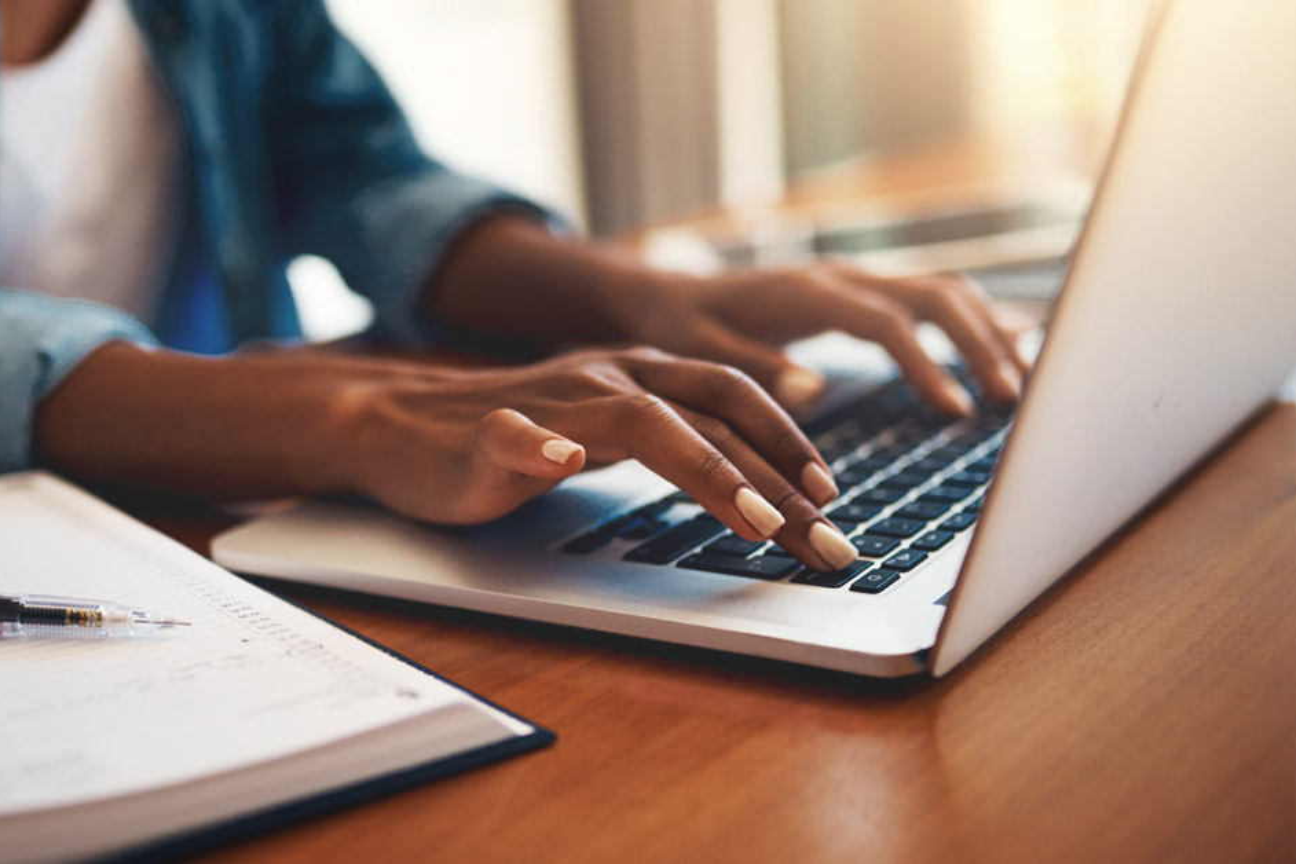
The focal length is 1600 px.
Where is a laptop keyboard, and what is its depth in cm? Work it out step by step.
Location: (875, 501)
Edge pixels: (566, 551), (995, 456)
Apparent size = √((995 − 566)² + (551 − 456)²) = 439 px
Actual size ≈ 14.2 cm
Depth = focal length × actual size / apparent size = 1600 × 14.2 / 439 = 51.8 cm
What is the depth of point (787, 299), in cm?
73.4
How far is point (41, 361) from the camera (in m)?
0.626
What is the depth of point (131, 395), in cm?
62.0
